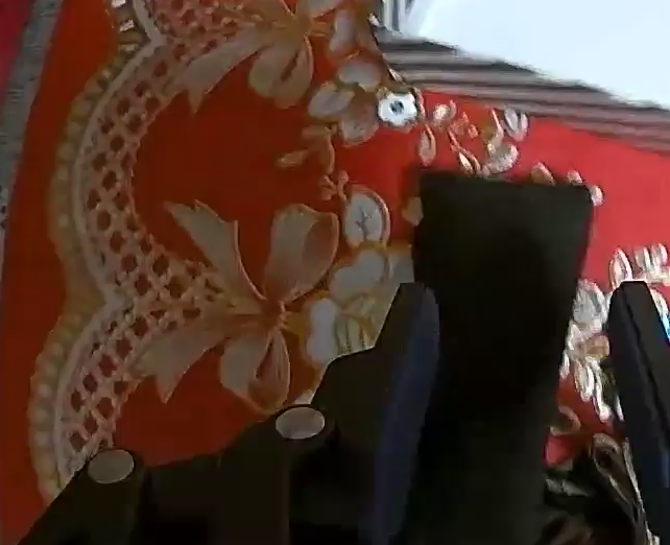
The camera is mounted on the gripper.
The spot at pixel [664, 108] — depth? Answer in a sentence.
The spot at pixel [664, 108] appears at a camera distance of 146 millimeters.
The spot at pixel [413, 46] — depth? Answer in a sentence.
The spot at pixel [413, 46] appears at a camera distance of 174 millimeters.
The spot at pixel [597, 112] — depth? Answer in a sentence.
The spot at pixel [597, 112] appears at a camera distance of 166 millimeters.
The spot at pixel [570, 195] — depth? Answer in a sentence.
The spot at pixel [570, 195] appears at a camera distance of 170 millimeters.
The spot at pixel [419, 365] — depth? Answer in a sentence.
The spot at pixel [419, 365] appears at a camera distance of 107 millimeters.
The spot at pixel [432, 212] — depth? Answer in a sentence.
The spot at pixel [432, 212] appears at a camera distance of 177 millimeters.
